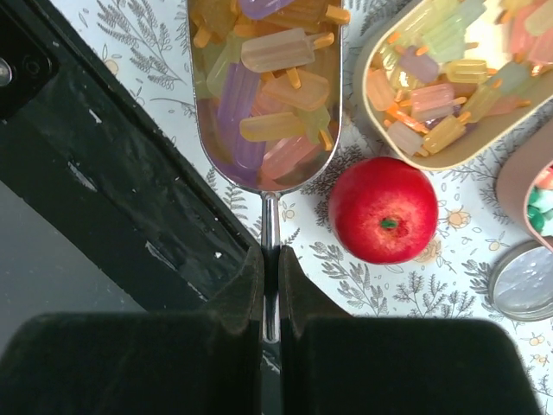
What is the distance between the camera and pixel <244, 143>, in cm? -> 13.1
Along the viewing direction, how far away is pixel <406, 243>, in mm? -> 219
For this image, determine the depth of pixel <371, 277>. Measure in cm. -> 31.5
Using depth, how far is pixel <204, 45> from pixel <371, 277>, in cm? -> 25.5
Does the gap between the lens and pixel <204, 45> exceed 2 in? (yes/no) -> Yes
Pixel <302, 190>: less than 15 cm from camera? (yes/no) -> No
